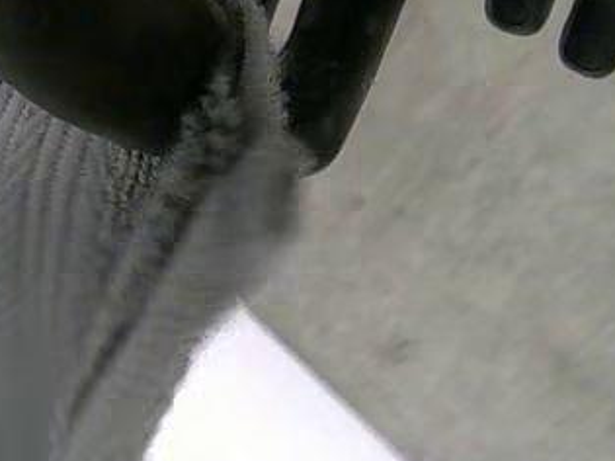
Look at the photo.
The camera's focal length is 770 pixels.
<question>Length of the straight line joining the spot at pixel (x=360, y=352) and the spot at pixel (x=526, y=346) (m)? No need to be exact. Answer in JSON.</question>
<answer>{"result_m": 0.15}</answer>
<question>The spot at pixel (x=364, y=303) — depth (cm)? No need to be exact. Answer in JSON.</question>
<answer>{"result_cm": 71}</answer>
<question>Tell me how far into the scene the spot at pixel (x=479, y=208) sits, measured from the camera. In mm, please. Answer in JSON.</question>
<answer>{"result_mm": 665}</answer>
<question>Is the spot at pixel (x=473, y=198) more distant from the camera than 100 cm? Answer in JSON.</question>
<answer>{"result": false}</answer>
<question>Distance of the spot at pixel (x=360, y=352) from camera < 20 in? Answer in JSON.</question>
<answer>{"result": false}</answer>
